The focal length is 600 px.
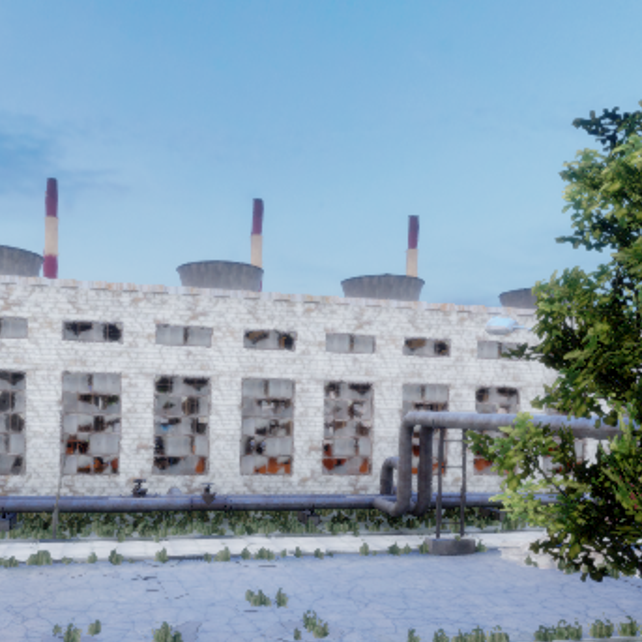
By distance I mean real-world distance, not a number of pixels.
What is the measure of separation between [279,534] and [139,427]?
961 centimetres

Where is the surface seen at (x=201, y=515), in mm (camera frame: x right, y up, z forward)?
(-5398, -8882, 25497)

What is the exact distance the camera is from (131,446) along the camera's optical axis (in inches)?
1121

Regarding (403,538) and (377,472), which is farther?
(377,472)

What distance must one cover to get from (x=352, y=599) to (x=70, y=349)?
1903cm

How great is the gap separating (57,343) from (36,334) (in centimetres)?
105

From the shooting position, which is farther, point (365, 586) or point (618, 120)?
point (365, 586)

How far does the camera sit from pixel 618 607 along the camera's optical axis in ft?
55.8

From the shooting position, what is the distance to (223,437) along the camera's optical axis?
98.6ft

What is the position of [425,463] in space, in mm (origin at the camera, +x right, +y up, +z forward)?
(4391, -6272, 25612)

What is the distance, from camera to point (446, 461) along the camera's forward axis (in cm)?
3406

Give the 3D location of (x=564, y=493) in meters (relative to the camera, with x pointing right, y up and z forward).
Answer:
(3.96, -2.93, 10.10)

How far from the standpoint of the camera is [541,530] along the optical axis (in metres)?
27.7

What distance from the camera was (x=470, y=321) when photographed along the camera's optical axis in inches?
1397

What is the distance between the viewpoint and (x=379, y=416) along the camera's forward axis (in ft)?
108

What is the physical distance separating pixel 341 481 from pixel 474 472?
1022cm

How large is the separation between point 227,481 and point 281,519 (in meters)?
3.80

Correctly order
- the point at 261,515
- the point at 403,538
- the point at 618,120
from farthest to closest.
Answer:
the point at 261,515 > the point at 403,538 > the point at 618,120

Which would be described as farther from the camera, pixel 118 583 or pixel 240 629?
pixel 118 583

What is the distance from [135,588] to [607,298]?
14016 mm

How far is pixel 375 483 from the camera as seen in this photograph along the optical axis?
32.4 meters

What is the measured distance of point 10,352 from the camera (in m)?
27.3

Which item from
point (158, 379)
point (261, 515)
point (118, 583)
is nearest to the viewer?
point (118, 583)
